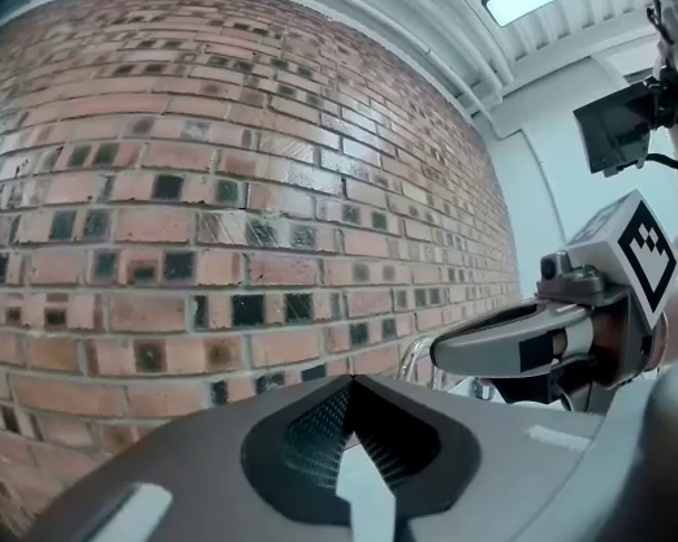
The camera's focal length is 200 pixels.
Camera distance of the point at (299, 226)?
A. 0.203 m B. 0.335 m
B

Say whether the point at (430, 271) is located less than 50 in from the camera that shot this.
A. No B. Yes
B

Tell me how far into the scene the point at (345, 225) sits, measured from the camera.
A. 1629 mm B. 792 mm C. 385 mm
C

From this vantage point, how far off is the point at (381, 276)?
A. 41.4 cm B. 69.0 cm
A

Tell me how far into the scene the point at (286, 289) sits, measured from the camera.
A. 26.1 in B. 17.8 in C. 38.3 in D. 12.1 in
D

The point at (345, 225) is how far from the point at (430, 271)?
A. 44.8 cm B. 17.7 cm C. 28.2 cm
C

